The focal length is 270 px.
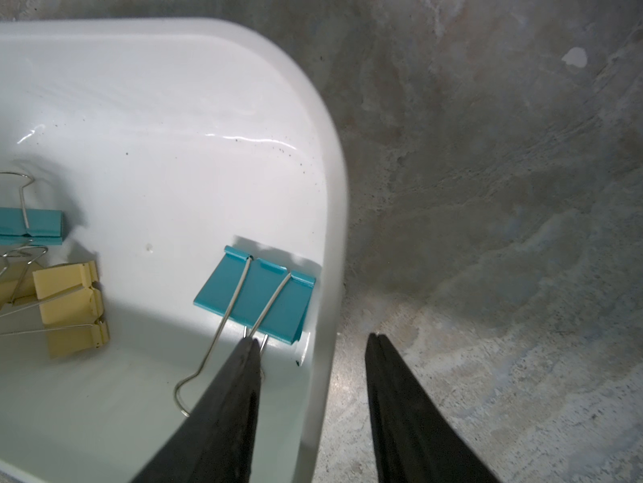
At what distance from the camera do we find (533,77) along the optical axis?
12.9 cm

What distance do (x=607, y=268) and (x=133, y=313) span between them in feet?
0.796

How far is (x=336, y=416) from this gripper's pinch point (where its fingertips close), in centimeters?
6.1

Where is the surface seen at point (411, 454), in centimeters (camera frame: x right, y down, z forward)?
(1.7, 3.8, 5.3)

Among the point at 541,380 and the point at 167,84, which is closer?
the point at 167,84

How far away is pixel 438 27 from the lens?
0.134 metres

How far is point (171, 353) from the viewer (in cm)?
15.4

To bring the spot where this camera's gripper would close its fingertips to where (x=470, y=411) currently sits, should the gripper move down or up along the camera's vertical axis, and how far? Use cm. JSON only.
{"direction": "down", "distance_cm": 2.5}

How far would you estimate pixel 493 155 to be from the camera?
0.431ft

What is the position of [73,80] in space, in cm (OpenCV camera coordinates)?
(-11.9, -7.2, 12.1)

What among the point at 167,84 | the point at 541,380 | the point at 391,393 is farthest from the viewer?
the point at 541,380

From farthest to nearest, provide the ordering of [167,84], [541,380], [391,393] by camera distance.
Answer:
[541,380]
[167,84]
[391,393]

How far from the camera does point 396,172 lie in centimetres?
13.8

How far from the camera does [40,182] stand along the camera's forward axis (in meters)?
0.162

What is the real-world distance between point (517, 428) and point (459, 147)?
0.407 feet

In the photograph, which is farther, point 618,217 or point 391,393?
point 618,217

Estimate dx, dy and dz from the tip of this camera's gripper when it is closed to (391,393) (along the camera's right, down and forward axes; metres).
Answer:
(0.022, -0.018, -0.032)

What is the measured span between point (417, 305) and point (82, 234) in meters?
0.201

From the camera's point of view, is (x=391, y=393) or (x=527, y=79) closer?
(x=391, y=393)

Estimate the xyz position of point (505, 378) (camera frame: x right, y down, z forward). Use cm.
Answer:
(8.4, 5.9, 13.1)

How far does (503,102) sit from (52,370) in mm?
277

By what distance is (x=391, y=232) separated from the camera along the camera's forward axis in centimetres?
13.9

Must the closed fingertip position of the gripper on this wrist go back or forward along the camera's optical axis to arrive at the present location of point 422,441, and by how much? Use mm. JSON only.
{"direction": "back", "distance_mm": 44}

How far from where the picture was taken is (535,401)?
0.425ft

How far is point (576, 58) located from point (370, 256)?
0.396ft

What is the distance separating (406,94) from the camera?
0.448ft

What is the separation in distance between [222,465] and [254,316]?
0.081 metres
